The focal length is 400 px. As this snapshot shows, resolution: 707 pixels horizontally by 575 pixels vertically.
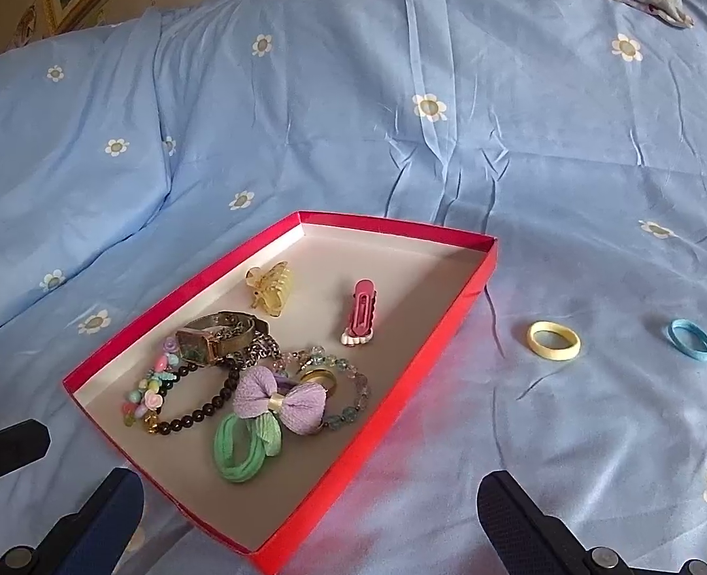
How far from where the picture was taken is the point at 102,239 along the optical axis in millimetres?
624

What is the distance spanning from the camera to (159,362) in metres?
0.247

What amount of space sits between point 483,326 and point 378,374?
87 mm

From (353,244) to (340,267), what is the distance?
0.043m

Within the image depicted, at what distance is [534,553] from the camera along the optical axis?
0.222ft

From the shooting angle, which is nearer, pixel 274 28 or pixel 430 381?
pixel 430 381

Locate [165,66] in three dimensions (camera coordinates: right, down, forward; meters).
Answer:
(-0.392, -0.515, 0.733)

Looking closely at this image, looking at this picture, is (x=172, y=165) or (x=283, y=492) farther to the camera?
(x=172, y=165)

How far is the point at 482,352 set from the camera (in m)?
0.242

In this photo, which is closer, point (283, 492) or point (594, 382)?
point (283, 492)

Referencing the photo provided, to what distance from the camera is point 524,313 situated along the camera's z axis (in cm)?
27.6

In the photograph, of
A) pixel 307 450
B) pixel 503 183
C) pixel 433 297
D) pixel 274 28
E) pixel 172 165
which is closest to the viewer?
pixel 307 450

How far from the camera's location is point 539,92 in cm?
46.3

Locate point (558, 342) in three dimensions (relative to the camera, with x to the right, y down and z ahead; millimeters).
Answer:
(136, 31, 240)

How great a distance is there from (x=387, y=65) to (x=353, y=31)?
0.276ft

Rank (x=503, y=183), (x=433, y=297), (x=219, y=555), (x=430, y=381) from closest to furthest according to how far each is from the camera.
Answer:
1. (x=219, y=555)
2. (x=430, y=381)
3. (x=433, y=297)
4. (x=503, y=183)

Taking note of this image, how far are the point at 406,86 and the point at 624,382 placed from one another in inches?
18.46

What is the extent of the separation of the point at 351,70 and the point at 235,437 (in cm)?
54.0

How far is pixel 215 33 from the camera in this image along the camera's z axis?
0.651m

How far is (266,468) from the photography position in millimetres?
183

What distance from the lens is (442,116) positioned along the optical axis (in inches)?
19.83

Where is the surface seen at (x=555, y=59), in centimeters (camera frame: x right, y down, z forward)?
(28.6, -32.9, 44.7)

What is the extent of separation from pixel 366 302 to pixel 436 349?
0.073 meters
